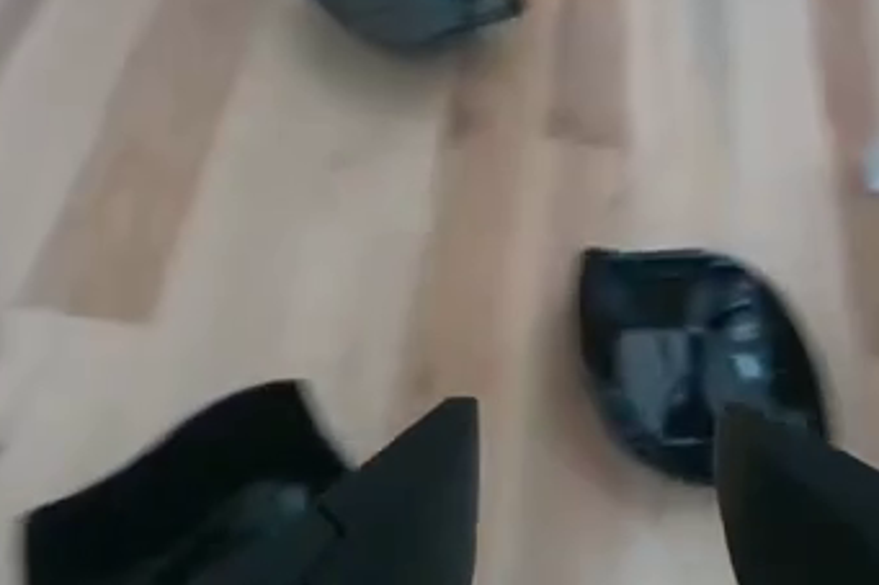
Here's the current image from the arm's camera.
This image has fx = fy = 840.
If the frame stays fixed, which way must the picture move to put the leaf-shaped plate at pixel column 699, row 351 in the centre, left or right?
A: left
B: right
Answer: A
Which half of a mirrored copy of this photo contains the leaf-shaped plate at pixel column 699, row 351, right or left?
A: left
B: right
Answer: A
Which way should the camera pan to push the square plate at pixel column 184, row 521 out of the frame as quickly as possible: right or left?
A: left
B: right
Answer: B
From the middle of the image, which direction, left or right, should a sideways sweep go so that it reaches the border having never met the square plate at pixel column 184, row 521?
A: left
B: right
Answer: B
